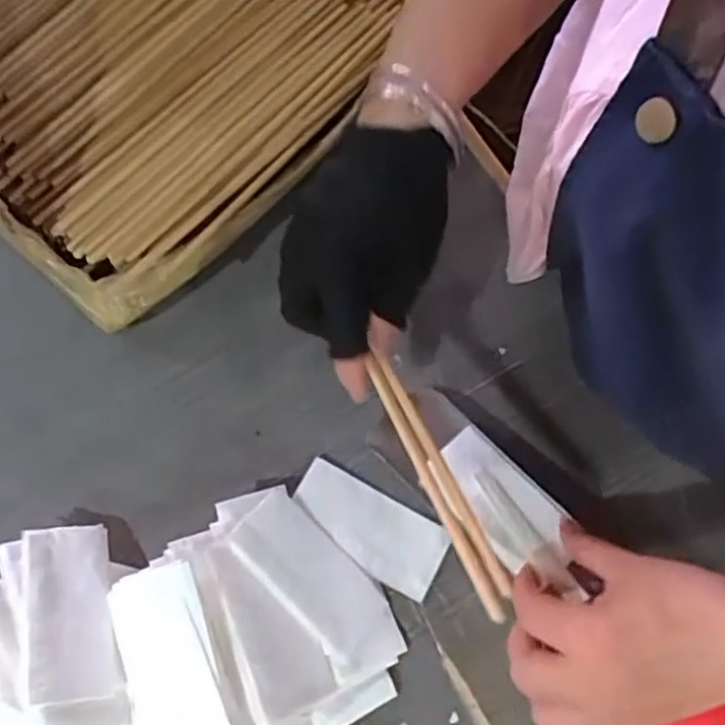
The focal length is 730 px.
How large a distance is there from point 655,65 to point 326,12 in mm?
278

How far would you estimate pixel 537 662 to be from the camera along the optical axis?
357 millimetres

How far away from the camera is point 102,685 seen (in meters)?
0.386

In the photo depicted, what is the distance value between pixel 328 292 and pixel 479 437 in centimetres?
13.1

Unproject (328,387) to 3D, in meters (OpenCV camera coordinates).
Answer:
(-0.021, 0.016, 0.459)

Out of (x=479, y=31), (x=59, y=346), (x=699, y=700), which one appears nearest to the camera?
(x=699, y=700)

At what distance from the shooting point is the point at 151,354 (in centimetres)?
46.7

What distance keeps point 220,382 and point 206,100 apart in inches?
6.92

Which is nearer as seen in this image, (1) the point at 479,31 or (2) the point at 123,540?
(1) the point at 479,31

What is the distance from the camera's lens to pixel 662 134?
25.9 centimetres

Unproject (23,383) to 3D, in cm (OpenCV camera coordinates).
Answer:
(-21.9, 1.3, 47.1)

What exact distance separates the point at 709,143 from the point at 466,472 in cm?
24.2

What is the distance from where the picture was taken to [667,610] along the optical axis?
13.02 inches

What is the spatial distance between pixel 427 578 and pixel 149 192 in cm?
28.4

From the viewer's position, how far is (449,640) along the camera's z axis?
42.5cm

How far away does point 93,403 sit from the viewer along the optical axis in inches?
18.20

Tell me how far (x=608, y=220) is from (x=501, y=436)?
0.188m

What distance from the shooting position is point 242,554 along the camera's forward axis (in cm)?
40.5

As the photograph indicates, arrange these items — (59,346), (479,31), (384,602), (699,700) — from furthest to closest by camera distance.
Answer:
1. (59,346)
2. (384,602)
3. (479,31)
4. (699,700)

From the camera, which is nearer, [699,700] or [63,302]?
[699,700]

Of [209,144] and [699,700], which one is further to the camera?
[209,144]

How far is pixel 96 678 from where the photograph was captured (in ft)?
1.267

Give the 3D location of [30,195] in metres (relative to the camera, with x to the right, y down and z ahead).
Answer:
(-0.206, -0.104, 0.452)
